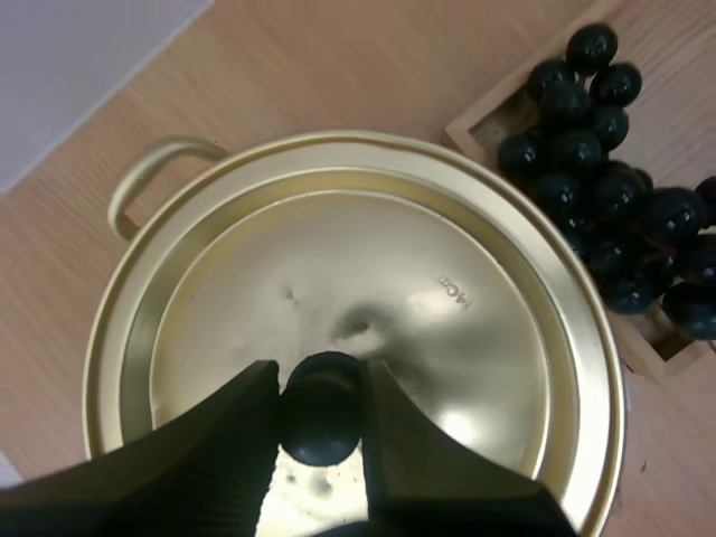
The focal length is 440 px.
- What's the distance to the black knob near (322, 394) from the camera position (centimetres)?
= 11.5
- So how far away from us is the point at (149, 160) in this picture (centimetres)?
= 15.5
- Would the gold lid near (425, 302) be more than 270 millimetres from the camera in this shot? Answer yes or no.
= No.
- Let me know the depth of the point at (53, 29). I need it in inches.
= 10.1
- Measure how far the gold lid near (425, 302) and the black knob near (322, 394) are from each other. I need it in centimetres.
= 5.2
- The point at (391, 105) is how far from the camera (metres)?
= 0.241
